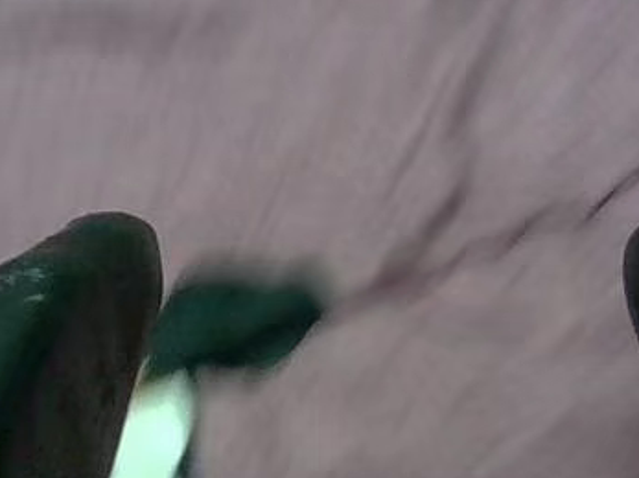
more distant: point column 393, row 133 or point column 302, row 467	point column 393, row 133
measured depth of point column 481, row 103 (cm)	22
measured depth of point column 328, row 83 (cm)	25
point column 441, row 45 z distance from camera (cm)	24
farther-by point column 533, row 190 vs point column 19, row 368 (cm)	13
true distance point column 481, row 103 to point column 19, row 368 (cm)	18
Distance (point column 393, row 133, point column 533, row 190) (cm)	5
